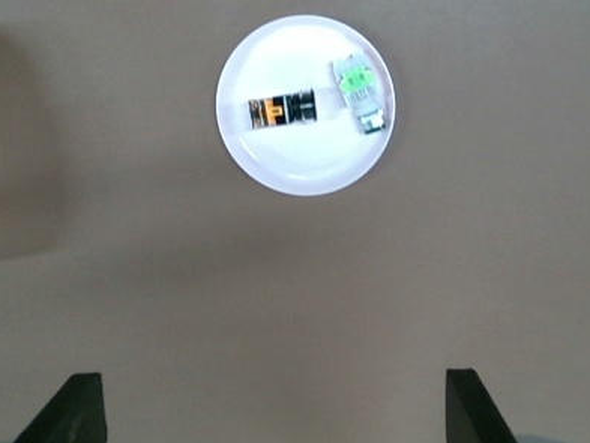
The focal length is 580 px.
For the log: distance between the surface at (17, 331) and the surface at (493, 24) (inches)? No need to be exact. 25
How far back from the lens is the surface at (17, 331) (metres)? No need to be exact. 0.71
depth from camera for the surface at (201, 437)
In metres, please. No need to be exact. 0.73
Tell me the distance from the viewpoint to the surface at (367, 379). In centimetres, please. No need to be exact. 69
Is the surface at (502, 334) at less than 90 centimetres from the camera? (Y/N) Y.
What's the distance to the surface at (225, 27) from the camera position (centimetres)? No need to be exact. 59
